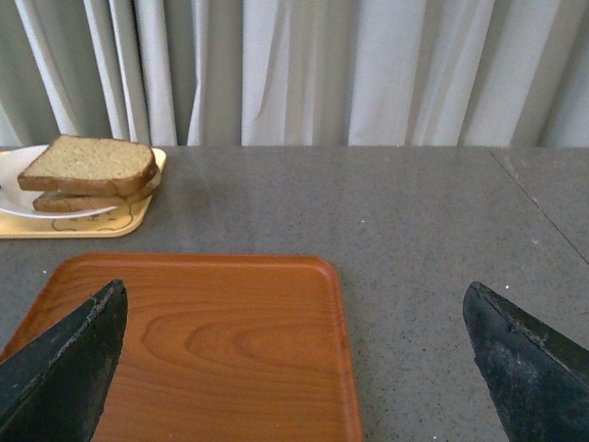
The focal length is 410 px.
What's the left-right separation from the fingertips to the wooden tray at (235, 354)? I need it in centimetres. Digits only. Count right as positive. -3.2
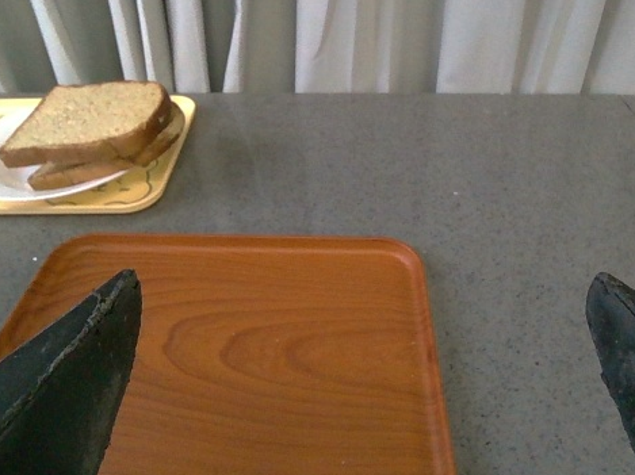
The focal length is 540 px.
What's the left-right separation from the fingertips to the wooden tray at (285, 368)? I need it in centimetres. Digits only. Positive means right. -3.2
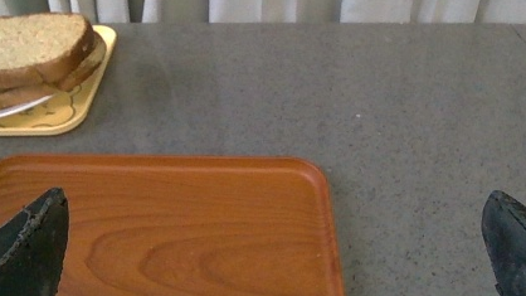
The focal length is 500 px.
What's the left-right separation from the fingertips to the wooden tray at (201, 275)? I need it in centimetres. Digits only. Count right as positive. -3.2
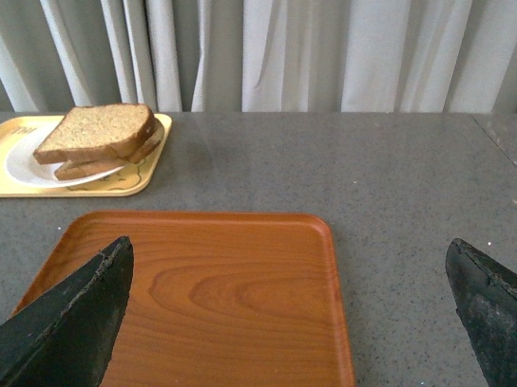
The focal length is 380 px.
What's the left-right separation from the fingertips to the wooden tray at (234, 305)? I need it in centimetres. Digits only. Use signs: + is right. -3.2
